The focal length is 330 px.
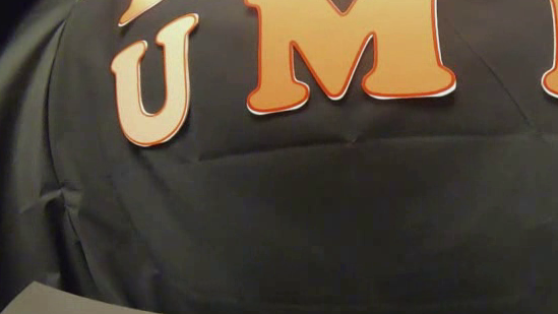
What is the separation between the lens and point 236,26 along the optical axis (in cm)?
63.9

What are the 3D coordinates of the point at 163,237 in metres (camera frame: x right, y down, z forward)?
(-0.328, 0.208, 0.813)

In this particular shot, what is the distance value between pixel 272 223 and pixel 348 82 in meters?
0.34

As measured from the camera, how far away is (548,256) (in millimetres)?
454

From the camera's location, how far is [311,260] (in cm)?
64.8

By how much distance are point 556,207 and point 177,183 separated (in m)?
0.82

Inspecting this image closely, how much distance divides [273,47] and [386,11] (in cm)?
21.5

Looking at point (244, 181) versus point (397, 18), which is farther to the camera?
point (244, 181)

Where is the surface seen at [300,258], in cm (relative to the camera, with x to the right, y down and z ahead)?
(3.8, 23.9, 65.8)

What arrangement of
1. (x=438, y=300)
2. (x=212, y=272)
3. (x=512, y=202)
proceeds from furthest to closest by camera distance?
(x=212, y=272) → (x=438, y=300) → (x=512, y=202)

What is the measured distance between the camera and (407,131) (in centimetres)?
53.7

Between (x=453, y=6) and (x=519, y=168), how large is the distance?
37.3 cm

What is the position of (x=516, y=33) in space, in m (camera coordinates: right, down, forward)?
(0.373, -0.288, 0.437)

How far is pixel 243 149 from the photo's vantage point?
666 millimetres

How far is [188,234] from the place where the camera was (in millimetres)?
771

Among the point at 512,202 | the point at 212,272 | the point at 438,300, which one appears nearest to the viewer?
the point at 512,202

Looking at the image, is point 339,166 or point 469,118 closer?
point 469,118

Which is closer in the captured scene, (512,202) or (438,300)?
(512,202)

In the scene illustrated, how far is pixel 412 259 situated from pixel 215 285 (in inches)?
19.65

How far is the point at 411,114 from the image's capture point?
1.741ft

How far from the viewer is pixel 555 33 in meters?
0.41

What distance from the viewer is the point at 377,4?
20.58 inches

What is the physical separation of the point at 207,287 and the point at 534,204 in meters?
0.80
